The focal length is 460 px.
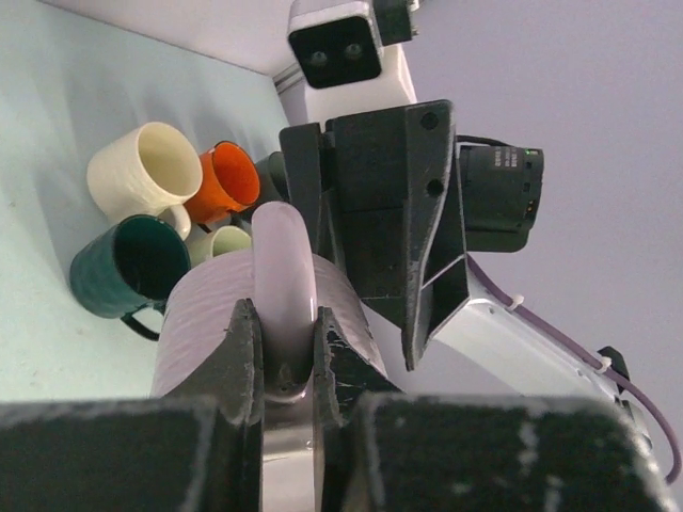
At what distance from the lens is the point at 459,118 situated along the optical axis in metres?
0.822

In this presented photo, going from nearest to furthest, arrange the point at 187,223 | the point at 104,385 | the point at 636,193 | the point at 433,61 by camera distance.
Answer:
the point at 104,385, the point at 187,223, the point at 636,193, the point at 433,61

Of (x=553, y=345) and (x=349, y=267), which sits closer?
(x=349, y=267)

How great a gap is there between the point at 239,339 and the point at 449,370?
859 mm

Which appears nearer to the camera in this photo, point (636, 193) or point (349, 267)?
point (349, 267)

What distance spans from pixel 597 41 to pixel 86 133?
0.733 meters

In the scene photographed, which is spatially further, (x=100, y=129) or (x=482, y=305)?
(x=100, y=129)

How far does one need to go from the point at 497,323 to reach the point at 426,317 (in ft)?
0.573

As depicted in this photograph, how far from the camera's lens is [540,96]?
0.762 meters

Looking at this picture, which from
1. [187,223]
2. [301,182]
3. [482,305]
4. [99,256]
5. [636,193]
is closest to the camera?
[301,182]

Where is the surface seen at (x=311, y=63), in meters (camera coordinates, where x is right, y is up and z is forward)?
(-0.016, 0.096, 0.229)

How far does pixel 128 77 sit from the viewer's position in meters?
0.585

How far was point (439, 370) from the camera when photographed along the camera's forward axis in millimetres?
911

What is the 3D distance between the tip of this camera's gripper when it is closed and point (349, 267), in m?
0.092

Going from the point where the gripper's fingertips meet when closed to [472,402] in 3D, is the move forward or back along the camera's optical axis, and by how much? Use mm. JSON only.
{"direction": "back", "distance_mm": 113}

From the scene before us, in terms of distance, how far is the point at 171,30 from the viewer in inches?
25.68

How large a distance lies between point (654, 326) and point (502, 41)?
0.512 m

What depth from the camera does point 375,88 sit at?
0.772ft

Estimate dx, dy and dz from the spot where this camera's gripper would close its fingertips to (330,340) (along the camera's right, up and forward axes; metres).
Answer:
(0.011, -0.001, -0.046)

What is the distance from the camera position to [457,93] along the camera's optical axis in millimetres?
816

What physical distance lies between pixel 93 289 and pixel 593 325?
74.1 centimetres

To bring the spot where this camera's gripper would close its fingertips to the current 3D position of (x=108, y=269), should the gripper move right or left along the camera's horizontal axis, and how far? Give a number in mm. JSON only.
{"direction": "left", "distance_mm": 193}

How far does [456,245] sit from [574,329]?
2.142 feet

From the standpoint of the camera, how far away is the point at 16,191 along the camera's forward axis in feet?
1.352

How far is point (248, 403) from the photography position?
69 millimetres

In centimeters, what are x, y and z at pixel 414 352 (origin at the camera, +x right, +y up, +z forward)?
(2.9, -3.9, 18.8)

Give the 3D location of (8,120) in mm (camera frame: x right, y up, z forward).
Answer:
(-331, 135, 426)
